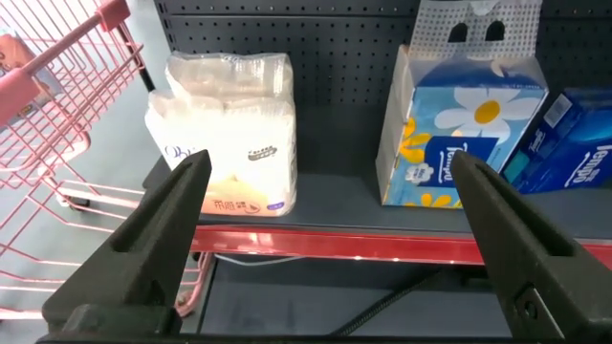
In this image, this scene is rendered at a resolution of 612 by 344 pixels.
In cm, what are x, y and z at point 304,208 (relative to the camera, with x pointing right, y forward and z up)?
(0.0, 42.4, -4.9)

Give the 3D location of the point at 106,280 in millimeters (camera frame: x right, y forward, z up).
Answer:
(-44, 69, -24)

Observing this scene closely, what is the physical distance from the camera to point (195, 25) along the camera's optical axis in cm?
48.7

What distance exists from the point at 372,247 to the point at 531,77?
0.251 m

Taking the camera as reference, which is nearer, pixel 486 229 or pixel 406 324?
pixel 486 229

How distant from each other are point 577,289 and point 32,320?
935mm

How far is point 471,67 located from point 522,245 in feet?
0.888

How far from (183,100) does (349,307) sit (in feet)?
1.884

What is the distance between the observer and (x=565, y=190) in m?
0.444

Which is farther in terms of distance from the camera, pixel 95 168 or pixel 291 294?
pixel 95 168

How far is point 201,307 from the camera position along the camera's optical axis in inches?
28.09

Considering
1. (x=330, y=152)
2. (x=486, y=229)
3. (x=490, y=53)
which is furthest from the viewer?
(x=330, y=152)

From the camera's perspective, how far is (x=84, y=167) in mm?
979

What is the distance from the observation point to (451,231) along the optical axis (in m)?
0.398

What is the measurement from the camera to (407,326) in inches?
26.53

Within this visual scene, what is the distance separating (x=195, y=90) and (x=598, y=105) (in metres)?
0.448

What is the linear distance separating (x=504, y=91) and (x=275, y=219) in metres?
0.290

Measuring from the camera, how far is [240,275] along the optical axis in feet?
2.472

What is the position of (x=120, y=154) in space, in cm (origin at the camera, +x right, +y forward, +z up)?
(-59.3, 100.4, 5.8)

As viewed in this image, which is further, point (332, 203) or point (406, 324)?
point (406, 324)

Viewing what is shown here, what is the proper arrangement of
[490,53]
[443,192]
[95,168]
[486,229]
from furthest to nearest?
[95,168]
[443,192]
[490,53]
[486,229]

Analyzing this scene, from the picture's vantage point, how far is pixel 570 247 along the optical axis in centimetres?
8.0

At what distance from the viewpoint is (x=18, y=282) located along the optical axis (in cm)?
71.8
